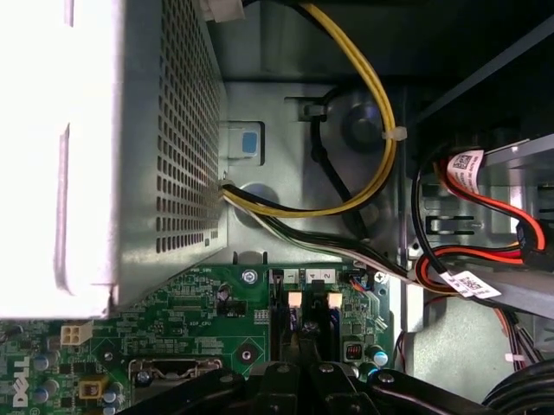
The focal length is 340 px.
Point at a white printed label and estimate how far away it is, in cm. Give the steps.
Location: (464, 164)
Opposite edges: (448, 167), (478, 171)
Size in the image = √((478 − 448)² + (171 − 167)²) = 30 px
Physical size ≈ 1.2 cm
Depth = focal length × physical size ÷ size in the image = 340 × 1.2 ÷ 30 = 13.6 cm
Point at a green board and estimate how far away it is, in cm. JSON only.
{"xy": [179, 323], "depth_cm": 18.8}
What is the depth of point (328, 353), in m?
0.182
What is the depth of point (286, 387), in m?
0.097
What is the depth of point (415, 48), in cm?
15.8
